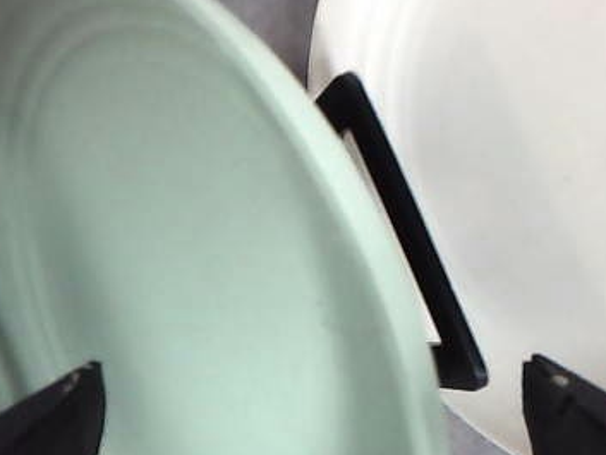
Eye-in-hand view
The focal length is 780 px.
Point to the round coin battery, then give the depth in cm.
I don't see the round coin battery anywhere in the frame.

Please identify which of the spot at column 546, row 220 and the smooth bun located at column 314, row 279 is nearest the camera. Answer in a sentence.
I can't tell, because I don't see any smooth bun.

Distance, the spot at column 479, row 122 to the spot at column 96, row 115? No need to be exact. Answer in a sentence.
It comes to 13 cm.

